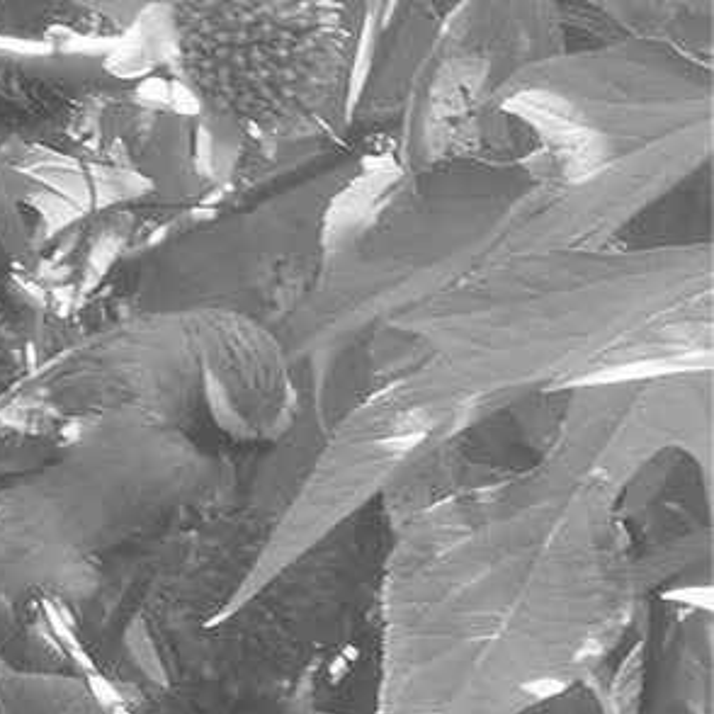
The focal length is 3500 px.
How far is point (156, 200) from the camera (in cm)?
79.2
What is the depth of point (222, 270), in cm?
76.9
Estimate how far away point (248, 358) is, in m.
0.782
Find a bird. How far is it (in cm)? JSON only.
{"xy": [83, 460], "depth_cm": 81.9}
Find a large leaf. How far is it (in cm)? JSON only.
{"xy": [491, 370], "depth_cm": 59.6}
